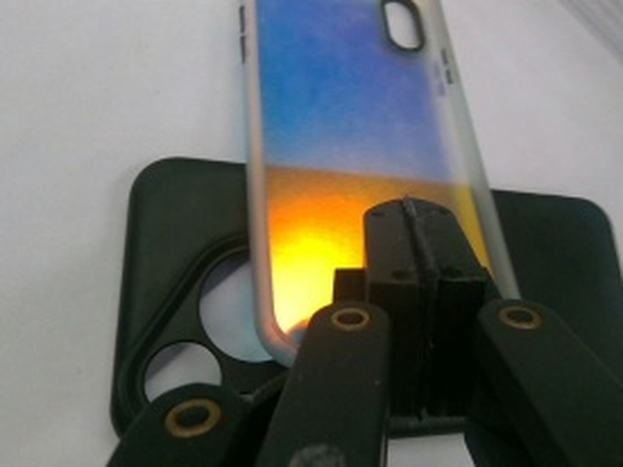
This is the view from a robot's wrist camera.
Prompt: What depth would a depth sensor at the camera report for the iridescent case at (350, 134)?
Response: approximately 162 millimeters

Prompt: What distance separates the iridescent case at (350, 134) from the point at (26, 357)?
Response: approximately 110 millimeters

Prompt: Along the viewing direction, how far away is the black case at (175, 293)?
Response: approximately 128 millimeters

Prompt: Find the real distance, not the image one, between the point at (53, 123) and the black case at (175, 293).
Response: approximately 62 millimeters

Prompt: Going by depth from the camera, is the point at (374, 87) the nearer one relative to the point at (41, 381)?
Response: no

